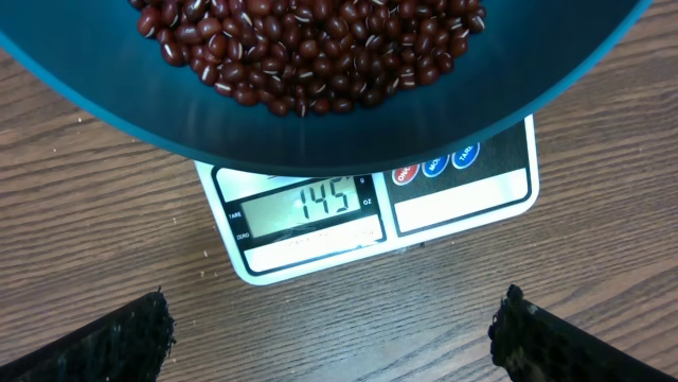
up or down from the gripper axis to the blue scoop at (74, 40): up
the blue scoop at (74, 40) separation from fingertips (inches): 3.7
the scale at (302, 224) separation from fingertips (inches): 2.8
